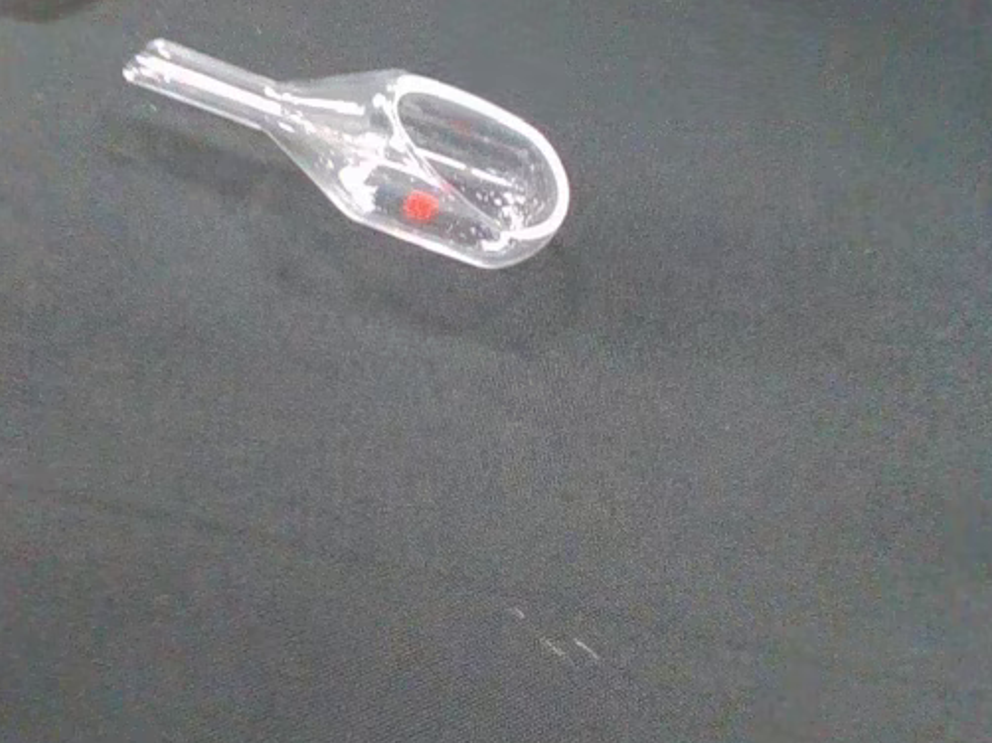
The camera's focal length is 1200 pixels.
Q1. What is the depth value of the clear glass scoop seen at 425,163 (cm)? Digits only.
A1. 28.1

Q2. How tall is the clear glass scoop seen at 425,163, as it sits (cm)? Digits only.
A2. 2.5

